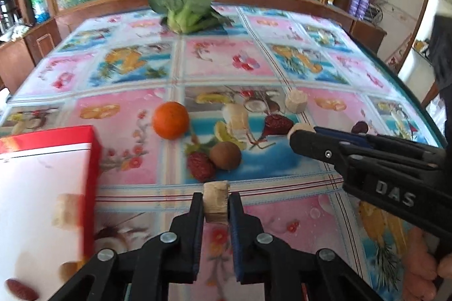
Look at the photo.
What's the camera's distance to the small tan block?
11.1cm
Looking at the picture, what's the actual width of the brown round fruit?
2.5cm
Quick check: width of the orange?
3.2cm
Tell me how far it is between the brown round fruit at (225, 154) and the small tan block at (216, 199).
4.8cm
Which is the closer of the two, the orange or the red box?
the red box
If you stretched a string from the orange at (171, 120) straight to the red date at (201, 165), how long would it be?
4.6cm
